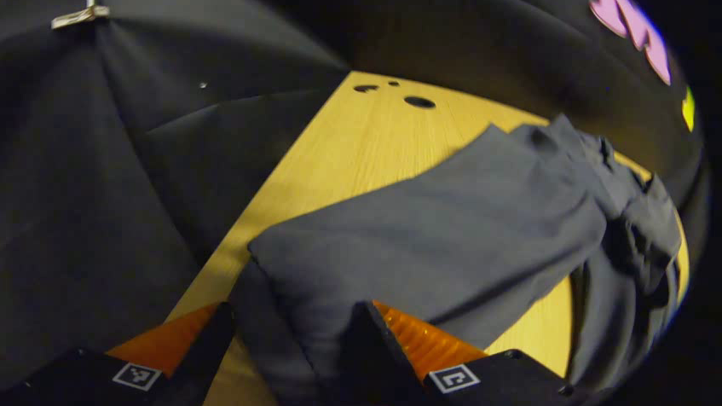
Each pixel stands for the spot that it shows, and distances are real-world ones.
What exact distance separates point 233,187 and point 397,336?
49.7 cm

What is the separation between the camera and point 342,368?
4.48 inches

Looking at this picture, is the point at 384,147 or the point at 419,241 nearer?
the point at 419,241

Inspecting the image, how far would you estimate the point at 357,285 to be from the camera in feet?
0.484

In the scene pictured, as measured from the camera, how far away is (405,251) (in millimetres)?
173

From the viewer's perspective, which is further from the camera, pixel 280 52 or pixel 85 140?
pixel 280 52

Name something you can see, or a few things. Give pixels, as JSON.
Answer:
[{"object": "small clip", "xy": [79, 16]}]

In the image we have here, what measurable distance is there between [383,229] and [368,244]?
2.1 centimetres

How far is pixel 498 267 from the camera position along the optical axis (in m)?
0.174

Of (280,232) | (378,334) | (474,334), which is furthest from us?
(280,232)

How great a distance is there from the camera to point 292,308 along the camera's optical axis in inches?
5.24

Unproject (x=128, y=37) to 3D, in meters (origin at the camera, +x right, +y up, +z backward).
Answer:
(-0.342, 0.306, -0.230)

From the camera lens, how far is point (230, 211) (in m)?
0.530

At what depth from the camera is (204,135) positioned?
426 mm

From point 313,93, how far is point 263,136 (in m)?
0.136

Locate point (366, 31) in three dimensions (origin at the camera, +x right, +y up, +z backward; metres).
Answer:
(0.030, 0.335, -0.390)

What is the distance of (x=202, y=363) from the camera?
8.3 cm

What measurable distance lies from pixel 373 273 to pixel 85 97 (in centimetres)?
48.0
